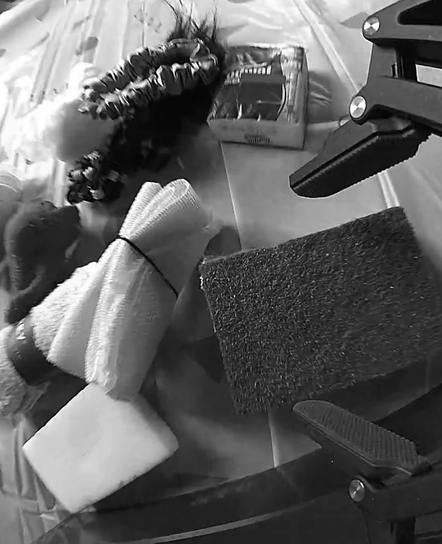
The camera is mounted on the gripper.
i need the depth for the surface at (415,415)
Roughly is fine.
It's roughly 11 cm from the lens.
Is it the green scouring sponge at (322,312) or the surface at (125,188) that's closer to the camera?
That would be the green scouring sponge at (322,312).
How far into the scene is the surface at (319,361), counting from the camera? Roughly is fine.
The surface at (319,361) sits about 12 cm away.
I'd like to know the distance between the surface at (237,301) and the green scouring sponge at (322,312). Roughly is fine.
Looks like 4 cm.
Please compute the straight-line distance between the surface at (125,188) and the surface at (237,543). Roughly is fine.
About 23 cm apart.
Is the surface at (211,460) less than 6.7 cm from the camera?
No
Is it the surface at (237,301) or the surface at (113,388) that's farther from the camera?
the surface at (237,301)
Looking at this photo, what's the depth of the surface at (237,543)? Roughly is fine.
Maybe 13 cm.
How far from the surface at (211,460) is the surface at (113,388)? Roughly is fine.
8 cm
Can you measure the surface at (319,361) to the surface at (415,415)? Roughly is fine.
That's roughly 6 cm.
